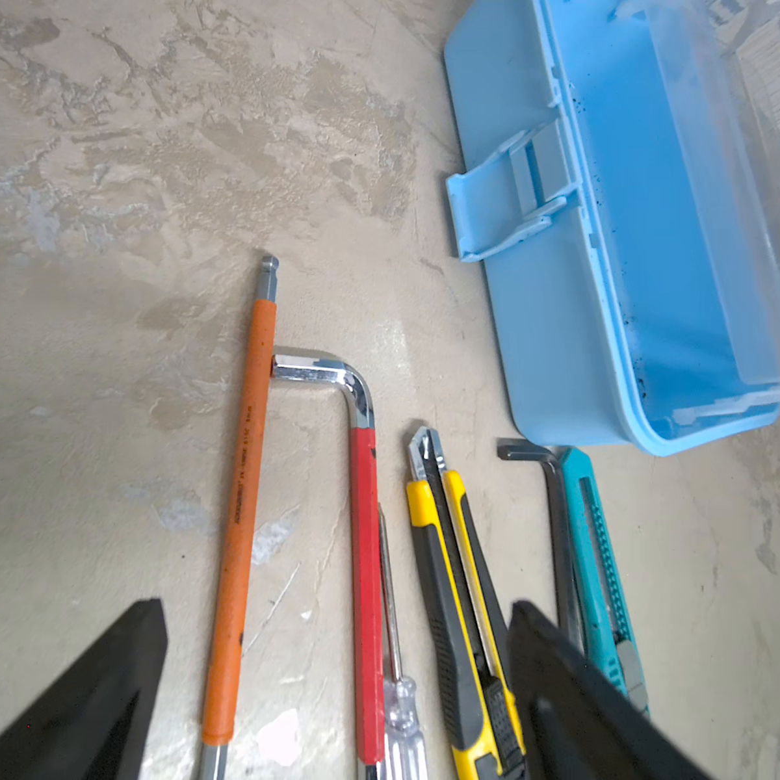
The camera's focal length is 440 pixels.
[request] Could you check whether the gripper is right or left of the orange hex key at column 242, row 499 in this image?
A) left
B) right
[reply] B
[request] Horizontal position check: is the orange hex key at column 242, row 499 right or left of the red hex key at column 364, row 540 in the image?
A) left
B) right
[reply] A
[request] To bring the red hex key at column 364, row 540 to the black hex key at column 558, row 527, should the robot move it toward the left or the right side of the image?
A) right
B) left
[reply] A
